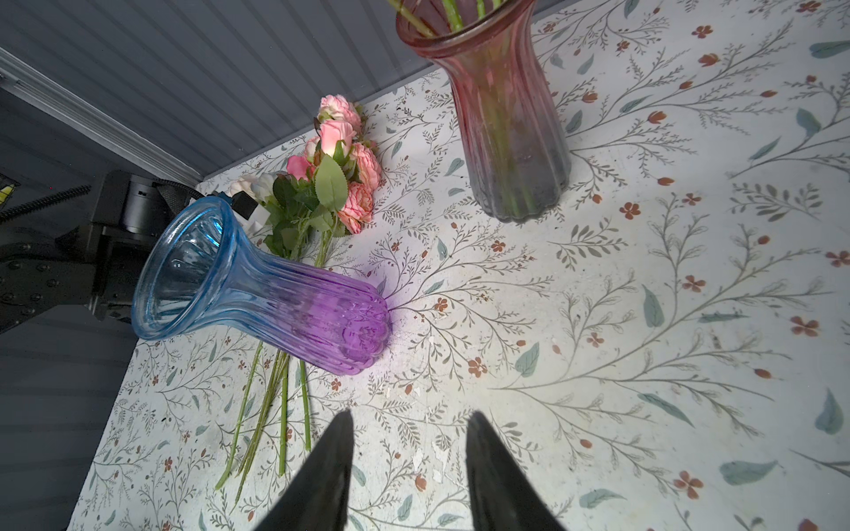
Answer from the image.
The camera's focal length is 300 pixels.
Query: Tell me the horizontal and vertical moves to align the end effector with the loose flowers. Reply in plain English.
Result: Needs 0.092 meters left and 0.050 meters up to point at the loose flowers.
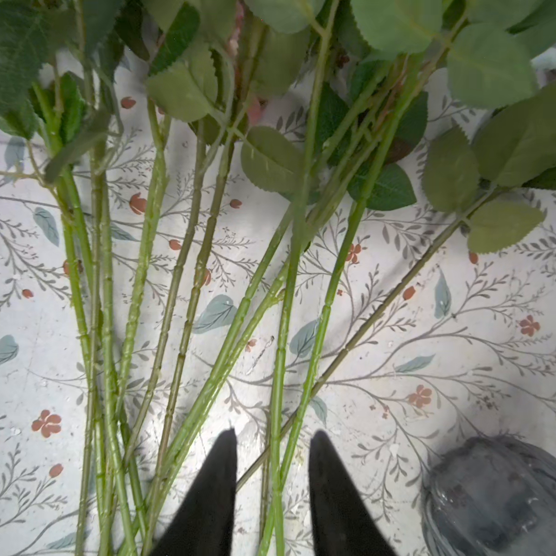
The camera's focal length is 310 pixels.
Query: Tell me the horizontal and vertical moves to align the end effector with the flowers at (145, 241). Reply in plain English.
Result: Needs 0.068 meters left and 0.024 meters up to point at the flowers at (145, 241).
